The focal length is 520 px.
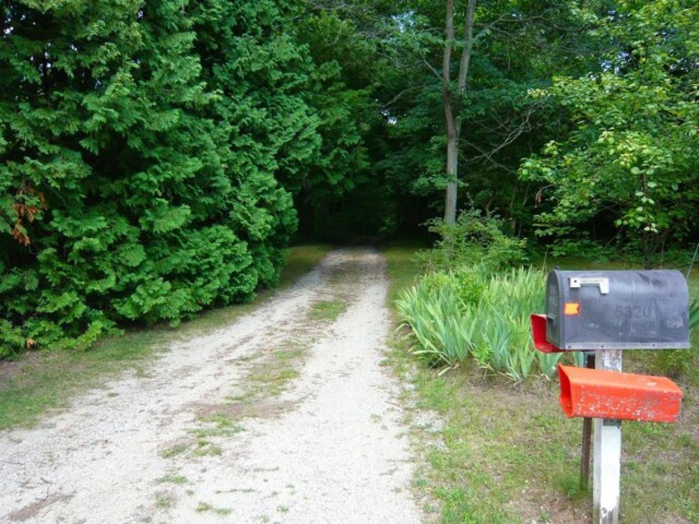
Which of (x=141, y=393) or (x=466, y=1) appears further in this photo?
(x=466, y=1)

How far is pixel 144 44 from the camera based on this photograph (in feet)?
25.8

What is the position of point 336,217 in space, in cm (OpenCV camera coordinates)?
(-101, -345, 4006)

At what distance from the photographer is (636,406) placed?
2660 millimetres

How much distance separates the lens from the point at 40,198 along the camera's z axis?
6965 mm

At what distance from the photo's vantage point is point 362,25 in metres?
16.0

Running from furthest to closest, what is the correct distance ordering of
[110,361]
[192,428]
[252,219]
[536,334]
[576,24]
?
[576,24], [252,219], [110,361], [192,428], [536,334]

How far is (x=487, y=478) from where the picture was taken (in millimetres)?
3793

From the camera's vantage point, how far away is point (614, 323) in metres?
2.92

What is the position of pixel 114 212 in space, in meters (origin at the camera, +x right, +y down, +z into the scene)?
(-3.70, -0.78, 8.15)

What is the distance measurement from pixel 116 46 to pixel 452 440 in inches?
272

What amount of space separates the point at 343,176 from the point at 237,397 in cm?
1034

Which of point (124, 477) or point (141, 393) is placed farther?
point (141, 393)

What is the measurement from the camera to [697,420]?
4.61m

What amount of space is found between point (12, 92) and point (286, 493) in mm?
6771

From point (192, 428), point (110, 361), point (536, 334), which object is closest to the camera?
point (536, 334)

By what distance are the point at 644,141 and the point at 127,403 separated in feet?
19.5

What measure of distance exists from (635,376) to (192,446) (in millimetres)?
3466

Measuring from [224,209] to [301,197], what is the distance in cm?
1274

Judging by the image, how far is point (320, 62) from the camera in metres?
16.1

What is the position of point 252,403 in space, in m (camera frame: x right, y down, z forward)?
(-1.03, 1.51, 5.50)

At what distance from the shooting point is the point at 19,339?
7137 mm

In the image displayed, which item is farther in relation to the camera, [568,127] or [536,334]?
[568,127]
